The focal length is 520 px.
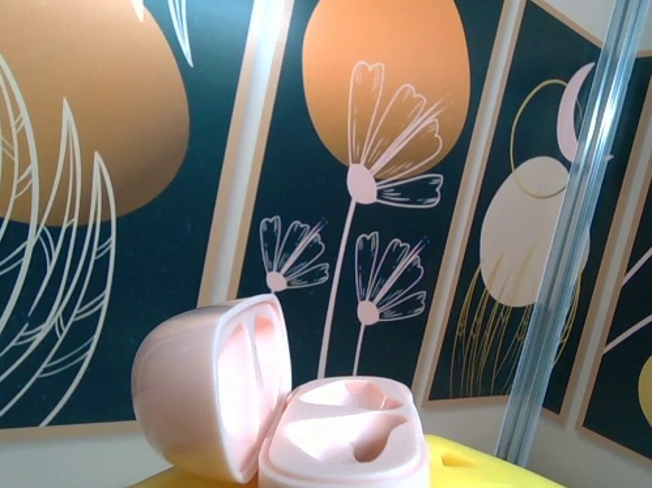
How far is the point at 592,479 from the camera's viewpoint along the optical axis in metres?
0.80

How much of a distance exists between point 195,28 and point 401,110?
0.27 meters

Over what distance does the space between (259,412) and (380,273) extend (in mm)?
621

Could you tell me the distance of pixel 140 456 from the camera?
0.55m

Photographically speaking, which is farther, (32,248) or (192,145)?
(192,145)

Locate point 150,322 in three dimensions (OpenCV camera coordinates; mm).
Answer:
(-179, 81, 531)

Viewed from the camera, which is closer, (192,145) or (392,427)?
(392,427)

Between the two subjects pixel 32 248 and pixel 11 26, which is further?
pixel 32 248

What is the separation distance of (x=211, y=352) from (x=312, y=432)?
18 millimetres

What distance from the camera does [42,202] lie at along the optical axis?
46.4cm

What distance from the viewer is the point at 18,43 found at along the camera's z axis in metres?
0.43

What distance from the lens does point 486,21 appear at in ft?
2.32

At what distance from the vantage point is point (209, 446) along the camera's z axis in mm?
61

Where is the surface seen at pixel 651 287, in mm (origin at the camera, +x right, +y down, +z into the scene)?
(500, 67, 771)

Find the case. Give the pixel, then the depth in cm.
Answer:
(345, 479), 5.3 cm

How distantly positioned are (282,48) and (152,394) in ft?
1.78

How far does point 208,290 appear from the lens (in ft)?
1.84

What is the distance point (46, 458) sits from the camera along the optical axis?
19.68 inches
